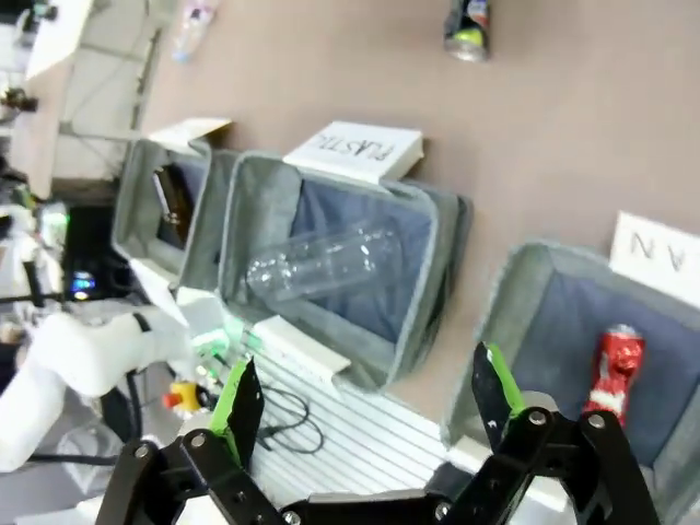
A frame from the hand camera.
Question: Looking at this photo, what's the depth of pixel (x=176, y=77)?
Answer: approx. 28.3 inches

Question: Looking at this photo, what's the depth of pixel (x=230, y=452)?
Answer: approx. 3.6 inches

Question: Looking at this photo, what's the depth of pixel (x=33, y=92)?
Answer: approx. 58.2 inches

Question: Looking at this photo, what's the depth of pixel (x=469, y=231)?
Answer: approx. 17.1 inches

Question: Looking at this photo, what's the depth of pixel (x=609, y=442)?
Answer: approx. 3.1 inches

